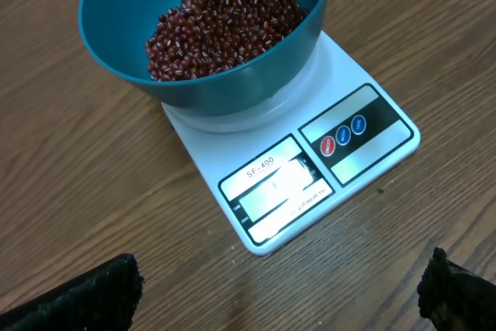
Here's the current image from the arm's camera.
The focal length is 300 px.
Getting the TCP in line with the bowl at pixel (222, 87) takes 3.5 centimetres left and 3.9 centimetres up.
Moving straight along its axis, the tool tip reaches the level of the bowl at pixel (222, 87) after 9.6 centimetres.
Compared with the jaws, the scale at pixel (359, 138) is off to the right.
For the fingertips to be even with the scale at pixel (359, 138), the arm must advance 13.8 centimetres.
